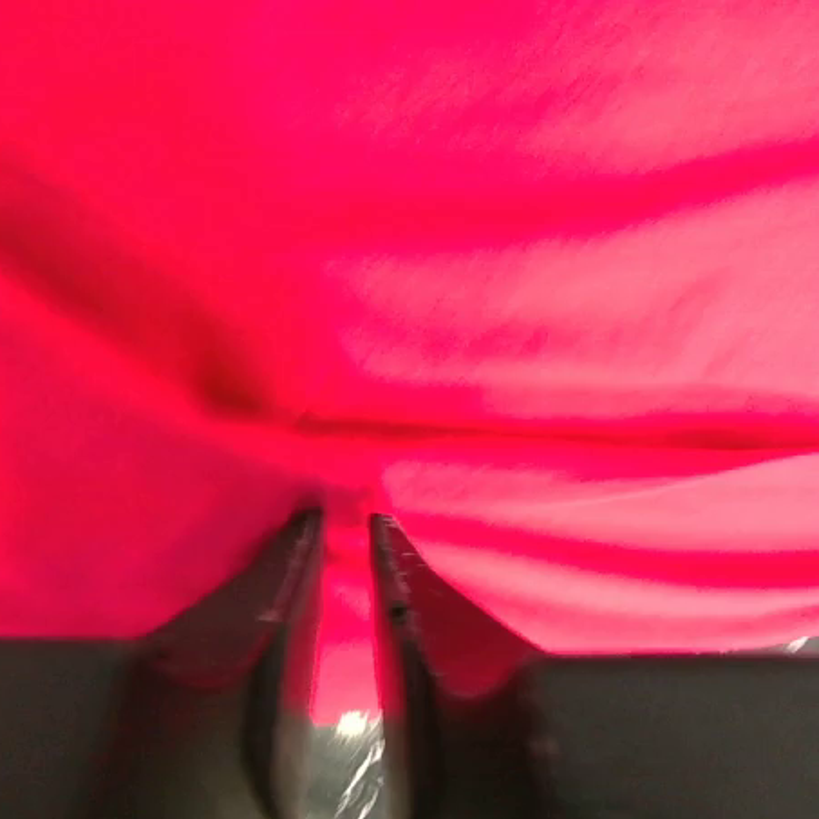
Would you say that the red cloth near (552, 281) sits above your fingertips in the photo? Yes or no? Yes.
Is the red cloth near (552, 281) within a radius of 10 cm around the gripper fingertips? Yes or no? Yes.
